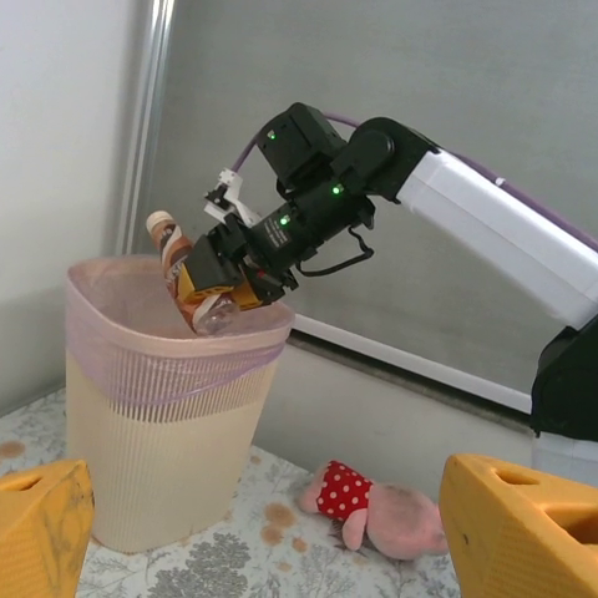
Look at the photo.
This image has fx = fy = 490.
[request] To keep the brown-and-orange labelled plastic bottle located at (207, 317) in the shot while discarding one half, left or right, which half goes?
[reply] Right.
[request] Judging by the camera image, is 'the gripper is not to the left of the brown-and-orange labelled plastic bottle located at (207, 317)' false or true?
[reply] True.
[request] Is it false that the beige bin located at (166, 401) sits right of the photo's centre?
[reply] Yes.
